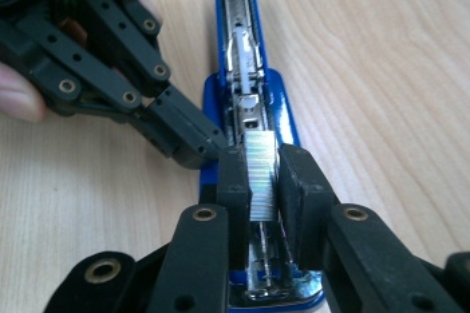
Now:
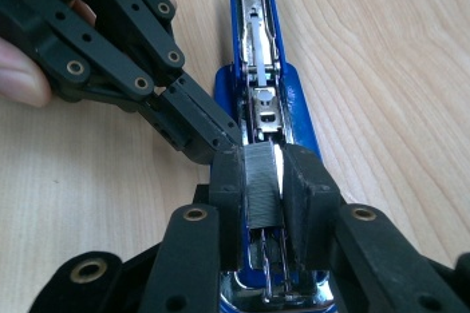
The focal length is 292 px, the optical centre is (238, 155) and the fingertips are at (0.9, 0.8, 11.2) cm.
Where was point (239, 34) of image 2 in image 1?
[224, 43]
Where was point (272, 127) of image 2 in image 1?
[255, 133]
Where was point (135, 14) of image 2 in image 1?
[122, 32]
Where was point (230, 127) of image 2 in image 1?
[216, 134]
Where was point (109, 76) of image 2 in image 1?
[98, 92]
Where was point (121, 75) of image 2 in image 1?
[110, 90]
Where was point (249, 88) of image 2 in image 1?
[234, 96]
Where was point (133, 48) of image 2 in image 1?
[122, 63]
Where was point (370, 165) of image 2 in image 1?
[353, 165]
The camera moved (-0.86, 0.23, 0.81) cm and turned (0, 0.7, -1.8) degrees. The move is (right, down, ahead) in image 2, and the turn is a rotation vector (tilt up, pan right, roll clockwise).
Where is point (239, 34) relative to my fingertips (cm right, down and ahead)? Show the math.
Match in image 1: (224, 43)
Lens distortion: small
Without the rotation = (224, 43) rotated by (0, -0.7, 1.8) degrees = (224, 42)
Disparity in x = 224 - 239 = -15 px
Pixels from centre = 224 - 238 = -14 px
Depth = (focal length * move right - pixels from centre * move ahead) / disparity = (292 * (-0.86) - (-14) * 0.81) / (-15) = (-251.12 - (-11.34)) / (-15) = -239.78 / (-15) = 16.0 cm
Right of the camera = (x - centre x) * depth / focal length = (239 - 238) * 16.0 / 292 = 0.1 cm
Down from the camera = (y - centre y) * depth / focal length = (34 - 155) * 16.0 / 292 = -6.6 cm
Offset = (right, down, depth) - fingertips = (0.1, -6.6, 16.0) - (0.9, 0.8, 11.2) = (-0.8, -7.4, 4.8) cm
Is that point where the fingertips would close? no
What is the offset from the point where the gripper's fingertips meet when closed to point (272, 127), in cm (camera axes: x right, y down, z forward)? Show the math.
Match in image 1: (255, 133)
Lens distortion: small
Without the rotation = (255, 133) rotated by (0, -0.7, 1.8) degrees = (252, 134)
Disparity in x = 252 - 272 = -20 px
Pixels from centre = 252 - 238 = 14 px
Depth = (focal length * move right - pixels from centre * move ahead) / disparity = (292 * (-0.86) - 14 * 0.81) / (-20) = (-251.12 - 11.34) / (-20) = -262.46 / (-20) = 13.1 cm
Right of the camera = (x - centre x) * depth / focal length = (272 - 238) * 13.1 / 292 = 1.5 cm
Down from the camera = (y - centre y) * depth / focal length = (127 - 155) * 13.1 / 292 = -1.3 cm
Offset = (right, down, depth) - fingertips = (1.5, -1.3, 13.1) - (0.9, 0.8, 11.2) = (0.6, -2.1, 1.9) cm
Is that point where the fingertips would close? no
